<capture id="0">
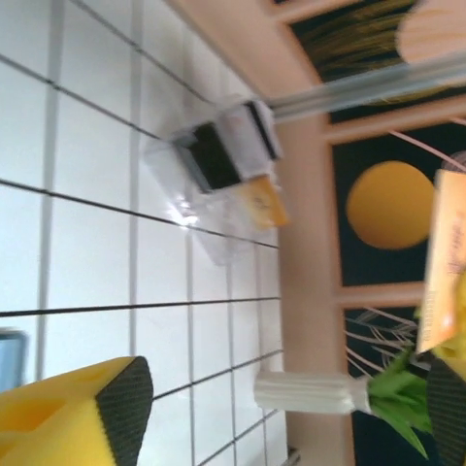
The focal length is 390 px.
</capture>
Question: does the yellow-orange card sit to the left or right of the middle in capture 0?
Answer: Right.

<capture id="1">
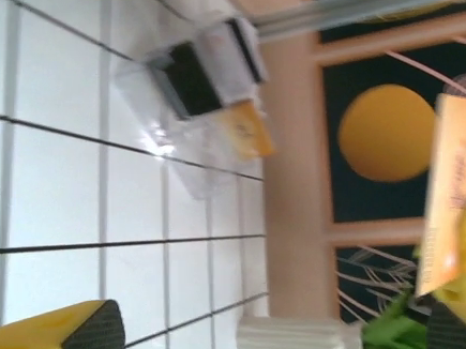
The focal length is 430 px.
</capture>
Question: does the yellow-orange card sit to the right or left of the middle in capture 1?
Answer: Right.

